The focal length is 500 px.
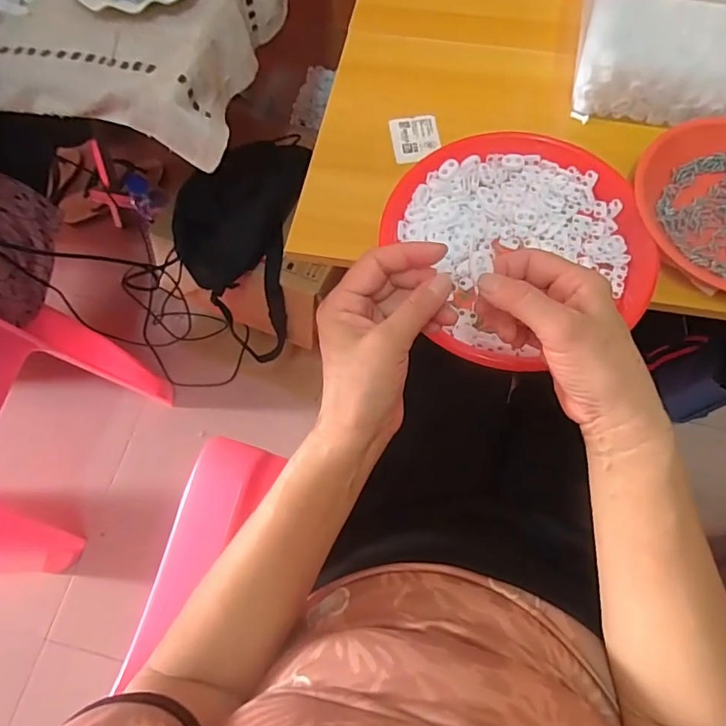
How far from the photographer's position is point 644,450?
0.268m

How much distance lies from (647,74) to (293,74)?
80.7 cm

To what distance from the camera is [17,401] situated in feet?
2.935

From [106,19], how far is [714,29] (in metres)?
0.643

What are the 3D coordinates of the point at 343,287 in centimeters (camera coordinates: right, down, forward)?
(-1.0, -4.6, 30.9)

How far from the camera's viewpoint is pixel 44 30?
1.929 feet

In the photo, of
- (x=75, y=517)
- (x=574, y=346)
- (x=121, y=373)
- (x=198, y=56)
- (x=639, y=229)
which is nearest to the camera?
(x=574, y=346)

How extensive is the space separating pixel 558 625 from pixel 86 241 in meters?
1.098

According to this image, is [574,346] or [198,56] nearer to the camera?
[574,346]

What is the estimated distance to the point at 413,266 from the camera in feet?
1.012

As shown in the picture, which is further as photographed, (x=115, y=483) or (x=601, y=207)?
(x=115, y=483)

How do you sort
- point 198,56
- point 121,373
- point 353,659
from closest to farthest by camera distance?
point 353,659 → point 198,56 → point 121,373

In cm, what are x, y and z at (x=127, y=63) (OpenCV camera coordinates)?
(-25.0, -32.5, 57.1)

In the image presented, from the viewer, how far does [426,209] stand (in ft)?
1.502

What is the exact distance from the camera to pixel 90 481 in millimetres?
988

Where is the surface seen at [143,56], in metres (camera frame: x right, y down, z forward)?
(-0.233, -0.333, 0.571)

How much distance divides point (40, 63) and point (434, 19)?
45.0 centimetres

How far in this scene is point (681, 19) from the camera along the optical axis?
49.1 centimetres

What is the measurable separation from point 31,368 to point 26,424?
0.102 m

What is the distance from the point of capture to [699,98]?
1.468 feet

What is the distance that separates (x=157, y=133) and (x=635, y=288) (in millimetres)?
528

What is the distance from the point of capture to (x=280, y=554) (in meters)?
0.322
